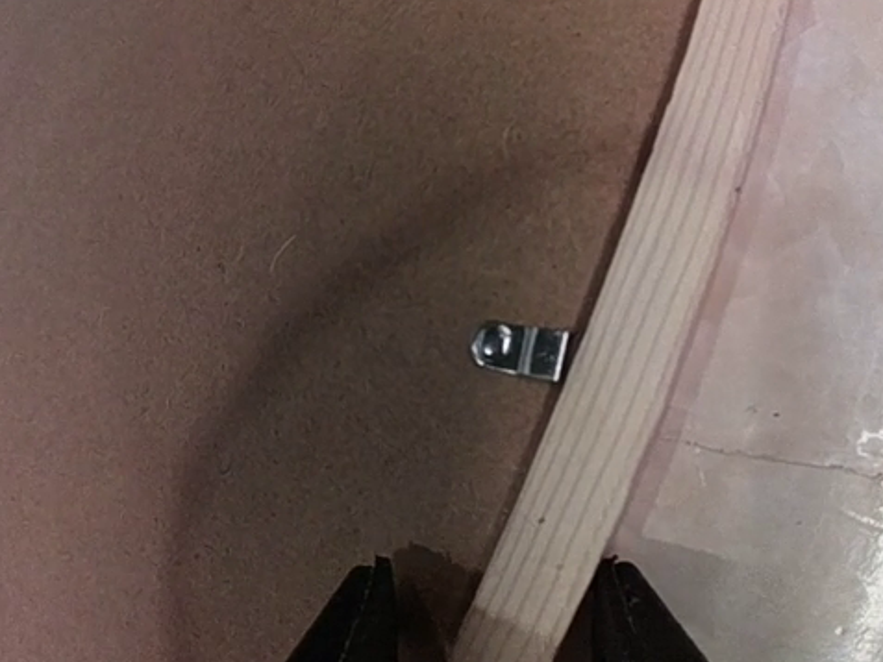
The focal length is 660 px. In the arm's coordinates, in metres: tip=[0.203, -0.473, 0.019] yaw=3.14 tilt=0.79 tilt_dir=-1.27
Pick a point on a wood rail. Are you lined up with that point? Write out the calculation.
Wood rail: at (667, 250)
Where the gripper would land if it went straight down: (492, 592)
Error right in the image ≈ 0.030 m
Error up in the image ≈ 0.053 m
Image right, in the arm's axes = (cos(yaw), sin(yaw)) = (cos(3.14), sin(3.14)) = (-1.000, 0.002)
Image up, in the arm's axes = (-sin(yaw), cos(yaw)) = (-0.002, -1.000)
Move = error right × image right + error up × image up = 0.030 × (-1.000, 0.002) + 0.053 × (-0.002, -1.000) = (-0.030, -0.053) m
New position = tip + move = (0.203, -0.473) + (-0.030, -0.053) = (0.173, -0.526) m
Distance to move = √((-0.030)² + (-0.053)²) = 0.061 m
Lined up (within 0.02 m)? 0.061 ≥ 0.02, so no
